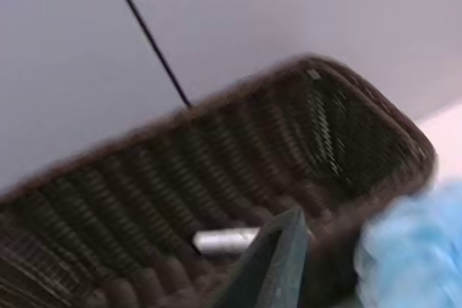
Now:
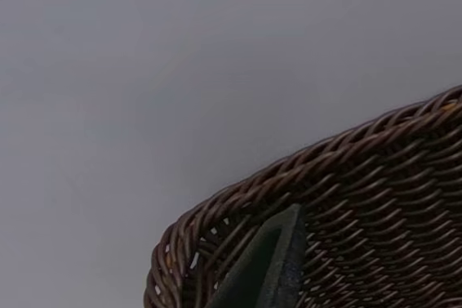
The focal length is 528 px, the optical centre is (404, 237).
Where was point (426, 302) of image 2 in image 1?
[149, 259]
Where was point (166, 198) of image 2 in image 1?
out of view
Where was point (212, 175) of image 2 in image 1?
out of view
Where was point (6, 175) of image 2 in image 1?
out of view
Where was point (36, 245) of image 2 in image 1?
out of view
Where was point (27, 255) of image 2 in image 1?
out of view
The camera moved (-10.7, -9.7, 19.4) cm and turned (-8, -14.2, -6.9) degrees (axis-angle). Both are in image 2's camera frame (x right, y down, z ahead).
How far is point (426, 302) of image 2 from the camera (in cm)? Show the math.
Match in image 1: (149, 259)
Lens distortion: small
With the camera's turn undone = (149, 259) rotated by (8, 14.2, 6.9) degrees = (298, 165)
Disparity in y = 165 - 302 = -137 px
Pixels from centre = 165 - 237 = -72 px
Depth = (focal length * move down - pixels from centre * move ahead) / disparity = (528 * (-9.7) - (-72) * 19.4) / (-137) = (-5121.6 - (-1396.8)) / (-137) = -3724.8 / (-137) = 27.2 cm
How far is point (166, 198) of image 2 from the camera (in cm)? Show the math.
Match in image 1: out of view, so can't triangulate
Depth ~ 22.9 cm
